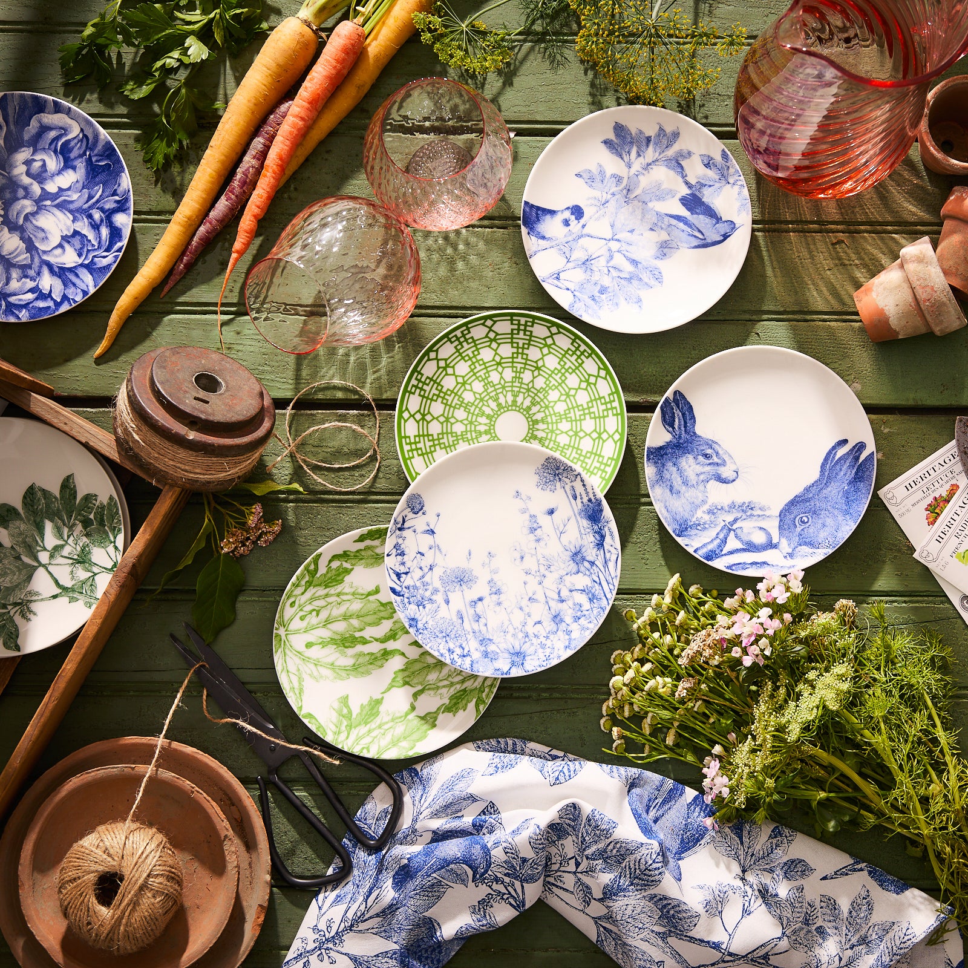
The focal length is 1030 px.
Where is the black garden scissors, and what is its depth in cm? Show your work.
Pixel: (278, 756)
Endpoints: (185, 622), (351, 869)
Span in pixels = sqrt((351 - 185)**2 + (869 - 622)**2) = 298 px
Actual span ~ 20.3 cm
Depth = focal length * actual span / span in pixels = 1030 * 20.3 / 298 = 70.2 cm
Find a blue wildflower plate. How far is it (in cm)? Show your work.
Pixel: (501, 559)
Endpoints: (412, 633), (590, 484)
Span in pixels = sqrt((590 - 412)**2 + (633 - 484)**2) = 232 px
Actual span ~ 15.9 cm
Depth = focal length * actual span / span in pixels = 1030 * 15.9 / 232 = 70.6 cm
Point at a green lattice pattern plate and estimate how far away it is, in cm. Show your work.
Pixel: (512, 395)
Endpoints: (402, 387), (622, 401)
Span in pixels = sqrt((622 - 402)**2 + (401 - 387)**2) = 220 px
Actual span ~ 15.5 cm
Depth = focal length * actual span / span in pixels = 1030 * 15.5 / 220 = 72.6 cm
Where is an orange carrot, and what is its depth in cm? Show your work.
Pixel: (297, 128)
Endpoints: (219, 311), (353, 23)
Span in pixels = sqrt((353 - 219)**2 + (311 - 23)**2) = 318 px
Actual span ~ 22.0 cm
Depth = focal length * actual span / span in pixels = 1030 * 22.0 / 318 = 71.3 cm
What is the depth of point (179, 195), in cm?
74.2
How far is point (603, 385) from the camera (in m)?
0.722
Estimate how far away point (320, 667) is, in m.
0.714
